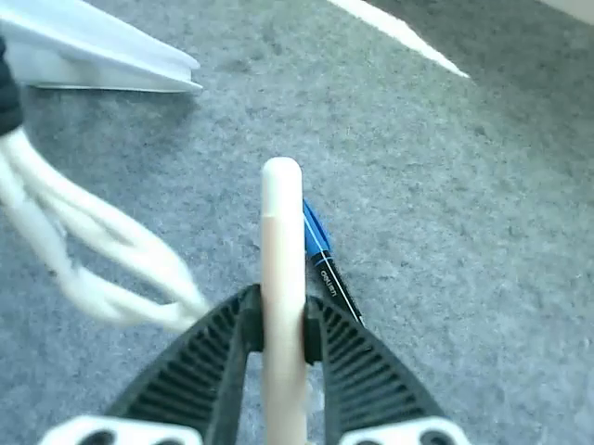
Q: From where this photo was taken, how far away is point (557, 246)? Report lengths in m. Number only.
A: 0.242
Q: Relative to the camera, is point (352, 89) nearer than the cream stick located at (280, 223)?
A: no
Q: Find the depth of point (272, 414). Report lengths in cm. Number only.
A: 12.4
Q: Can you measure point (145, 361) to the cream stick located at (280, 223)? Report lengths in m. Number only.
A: 0.136
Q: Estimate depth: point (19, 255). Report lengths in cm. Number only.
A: 23.7
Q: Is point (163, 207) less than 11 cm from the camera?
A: no
